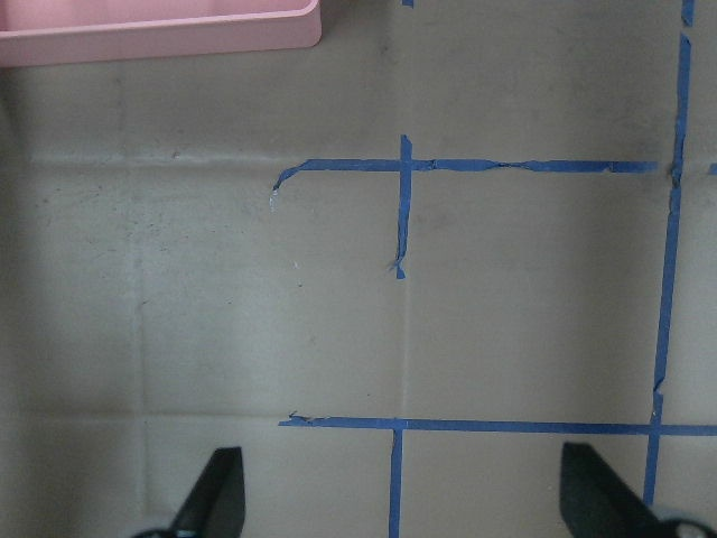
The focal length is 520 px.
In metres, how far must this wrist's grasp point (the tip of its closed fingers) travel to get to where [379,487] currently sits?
0.36

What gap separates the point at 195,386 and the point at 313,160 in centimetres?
23.6

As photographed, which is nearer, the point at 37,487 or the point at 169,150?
the point at 169,150

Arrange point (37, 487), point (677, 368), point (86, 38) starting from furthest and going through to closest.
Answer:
point (37, 487) > point (677, 368) > point (86, 38)

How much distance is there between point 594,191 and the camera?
45.4 cm

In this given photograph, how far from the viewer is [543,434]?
48.3cm

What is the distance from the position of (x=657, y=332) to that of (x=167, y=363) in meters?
0.45

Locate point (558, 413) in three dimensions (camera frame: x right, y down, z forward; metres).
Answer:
(0.184, 0.131, 0.480)

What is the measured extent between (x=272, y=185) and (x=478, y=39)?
21.6cm

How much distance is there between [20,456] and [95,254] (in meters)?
0.21

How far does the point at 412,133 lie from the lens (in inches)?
17.79

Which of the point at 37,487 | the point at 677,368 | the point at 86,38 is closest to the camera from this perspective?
the point at 86,38

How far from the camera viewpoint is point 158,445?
495 mm

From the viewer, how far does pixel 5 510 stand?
509 millimetres

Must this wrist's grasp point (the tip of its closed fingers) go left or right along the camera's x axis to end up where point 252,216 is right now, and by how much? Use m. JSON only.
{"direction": "left", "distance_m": 0.108}

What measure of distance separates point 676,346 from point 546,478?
16.9cm

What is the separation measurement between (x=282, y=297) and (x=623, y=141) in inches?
12.91

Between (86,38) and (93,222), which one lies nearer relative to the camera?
(86,38)

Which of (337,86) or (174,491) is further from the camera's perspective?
(174,491)

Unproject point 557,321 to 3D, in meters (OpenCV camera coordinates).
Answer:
(0.178, 0.045, 0.469)

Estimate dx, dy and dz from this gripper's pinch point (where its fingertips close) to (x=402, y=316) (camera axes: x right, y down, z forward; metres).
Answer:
(0.027, -0.016, 0.312)

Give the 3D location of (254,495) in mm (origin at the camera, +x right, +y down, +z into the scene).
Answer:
(-101, 216, 499)

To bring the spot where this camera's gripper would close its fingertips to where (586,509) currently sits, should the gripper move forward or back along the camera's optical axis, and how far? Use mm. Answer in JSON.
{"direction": "back", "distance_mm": 32}

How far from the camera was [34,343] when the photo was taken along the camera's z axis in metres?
0.49

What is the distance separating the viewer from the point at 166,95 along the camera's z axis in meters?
0.45

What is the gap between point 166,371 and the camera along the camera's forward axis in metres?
0.49

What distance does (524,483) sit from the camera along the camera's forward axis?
0.49m
